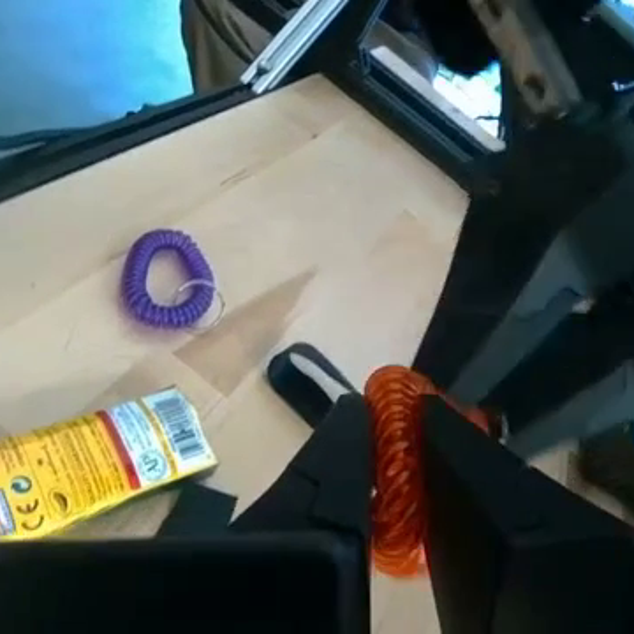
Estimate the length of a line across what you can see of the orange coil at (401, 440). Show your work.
True size ≈ 3.7 cm
Endpoints: (401, 367), (401, 576)
Apparent size = 576 − 367 = 209 px
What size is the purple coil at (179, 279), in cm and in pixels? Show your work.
True size ≈ 4.3 cm
Endpoints: (122, 279), (213, 279)
Apparent size = 213 − 122 = 91 px
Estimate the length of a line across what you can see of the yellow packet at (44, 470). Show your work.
True size ≈ 3.2 cm
Endpoints: (33, 431), (60, 529)
Apparent size = √((60 − 33)² + (529 − 431)²) = 102 px
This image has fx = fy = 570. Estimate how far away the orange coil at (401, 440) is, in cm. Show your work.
Distance from the camera = focal length × true size ÷ apparent size = 570 × 3.7 ÷ 209 = 10.1 cm
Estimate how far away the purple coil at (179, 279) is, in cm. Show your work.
Distance from the camera = focal length × true size ÷ apparent size = 570 × 4.3 ÷ 91 = 26.9 cm
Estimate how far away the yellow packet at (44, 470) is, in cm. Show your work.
Distance from the camera = focal length × true size ÷ apparent size = 570 × 3.2 ÷ 102 = 17.9 cm
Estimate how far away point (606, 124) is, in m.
0.12
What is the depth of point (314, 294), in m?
0.33
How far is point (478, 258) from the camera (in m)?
0.14
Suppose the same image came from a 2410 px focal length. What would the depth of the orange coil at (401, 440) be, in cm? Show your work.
Distance from the camera = focal length × true size ÷ apparent size = 2410 × 3.7 ÷ 209 = 42.7 cm
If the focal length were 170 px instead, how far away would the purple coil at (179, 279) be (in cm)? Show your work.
Distance from the camera = focal length × true size ÷ apparent size = 170 × 4.3 ÷ 91 = 8.0 cm
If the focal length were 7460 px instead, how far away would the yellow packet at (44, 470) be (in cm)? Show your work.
Distance from the camera = focal length × true size ÷ apparent size = 7460 × 3.2 ÷ 102 = 234.0 cm
